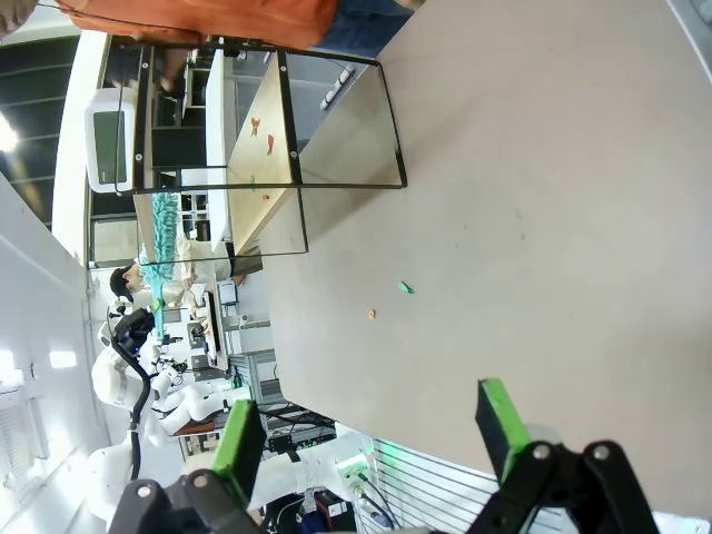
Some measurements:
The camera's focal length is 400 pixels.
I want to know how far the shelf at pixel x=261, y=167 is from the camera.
55.4 centimeters
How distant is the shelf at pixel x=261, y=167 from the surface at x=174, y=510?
52.3 centimeters
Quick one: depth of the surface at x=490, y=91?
37.2 centimeters
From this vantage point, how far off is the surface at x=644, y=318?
25.3 centimeters
